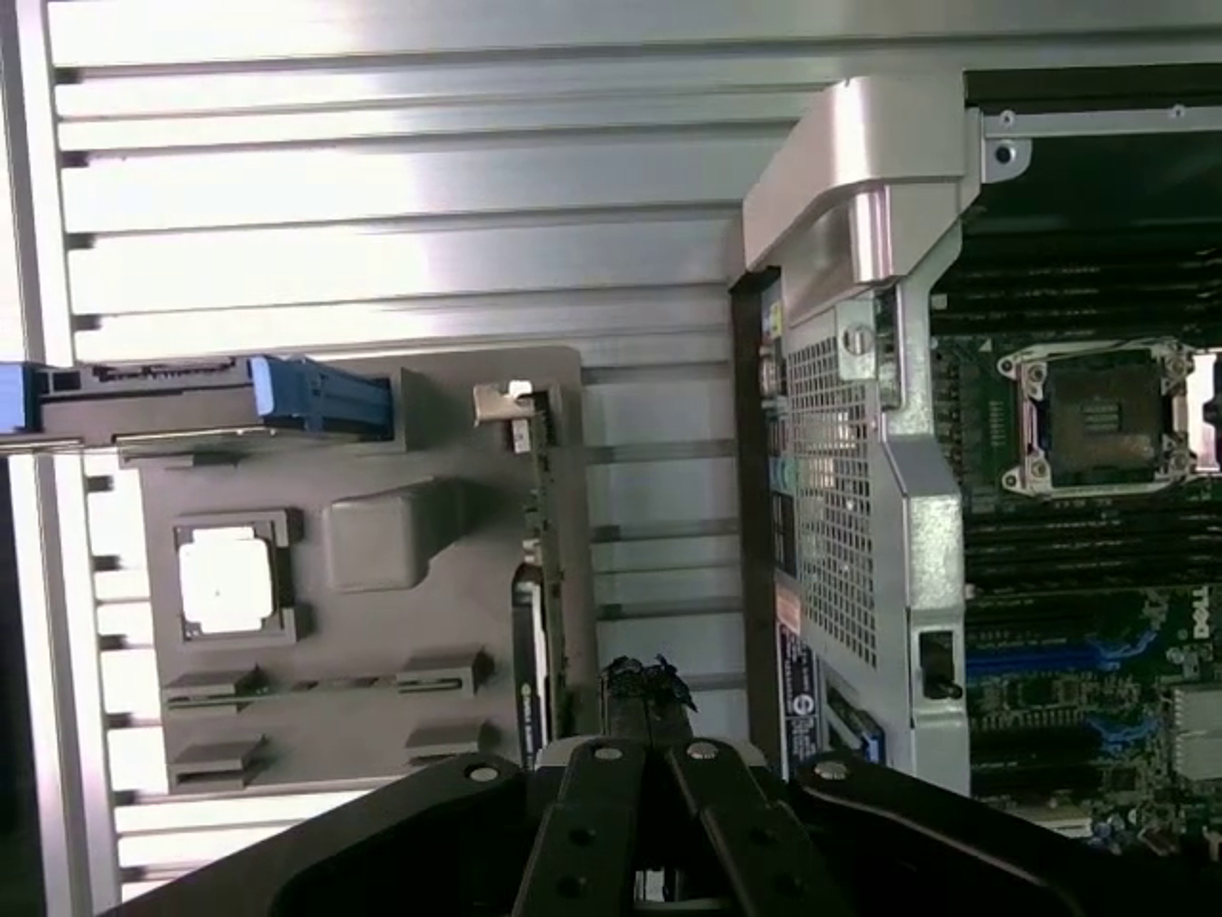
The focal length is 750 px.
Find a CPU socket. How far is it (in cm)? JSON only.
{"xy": [1100, 402], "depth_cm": 36.4}
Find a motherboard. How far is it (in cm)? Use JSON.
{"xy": [1075, 342], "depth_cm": 36.3}
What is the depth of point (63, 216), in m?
0.368
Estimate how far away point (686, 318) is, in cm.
37.8
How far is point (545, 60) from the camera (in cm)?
37.0
